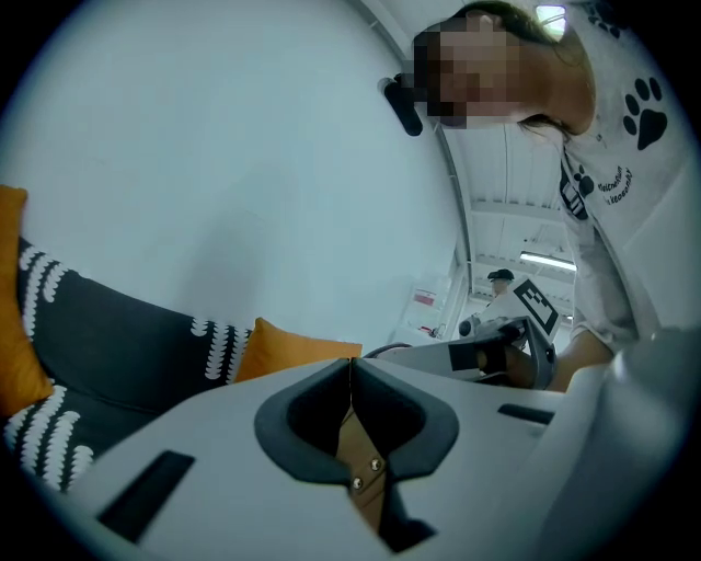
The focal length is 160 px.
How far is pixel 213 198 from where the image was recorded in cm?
38.4

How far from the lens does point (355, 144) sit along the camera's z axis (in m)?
0.688

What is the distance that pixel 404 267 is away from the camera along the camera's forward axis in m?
1.198

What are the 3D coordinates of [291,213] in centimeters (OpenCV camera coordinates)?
(-21.9, -24.9, 57.5)

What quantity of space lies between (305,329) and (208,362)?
40.4 centimetres

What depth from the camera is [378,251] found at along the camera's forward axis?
954 millimetres

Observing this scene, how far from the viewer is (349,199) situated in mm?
745

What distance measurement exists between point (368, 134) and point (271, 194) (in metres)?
0.654

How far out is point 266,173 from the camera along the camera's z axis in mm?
476

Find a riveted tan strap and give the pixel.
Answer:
(358,454)

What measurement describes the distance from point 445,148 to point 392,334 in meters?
2.046

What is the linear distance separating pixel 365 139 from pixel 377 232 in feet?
1.697

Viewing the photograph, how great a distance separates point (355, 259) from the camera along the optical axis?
2.766ft

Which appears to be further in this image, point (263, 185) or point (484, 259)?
point (484, 259)

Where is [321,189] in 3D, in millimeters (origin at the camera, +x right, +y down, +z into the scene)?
(-121, -378, 634)

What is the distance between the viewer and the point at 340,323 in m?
0.856

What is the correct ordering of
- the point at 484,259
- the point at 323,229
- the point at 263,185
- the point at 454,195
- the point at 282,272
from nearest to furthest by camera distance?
the point at 263,185 → the point at 282,272 → the point at 323,229 → the point at 454,195 → the point at 484,259

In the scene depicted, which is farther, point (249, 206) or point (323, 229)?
point (323, 229)
